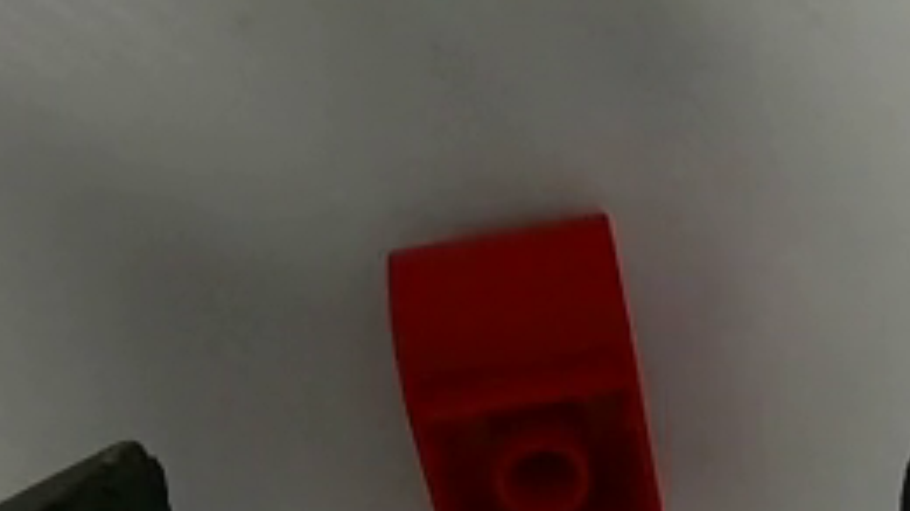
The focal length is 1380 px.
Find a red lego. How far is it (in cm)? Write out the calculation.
Location: (512, 341)
Endpoints: (418, 440), (642, 399)
Size in the image = √((642 − 418)² + (440 − 399)²) = 228 px
Physical size ≈ 3.1 cm
Distance = focal length × physical size ÷ size in the image = 1380 × 3.1 ÷ 228 = 18.8 cm
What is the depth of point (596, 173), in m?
0.195
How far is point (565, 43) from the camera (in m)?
0.186
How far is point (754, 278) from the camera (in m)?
0.206
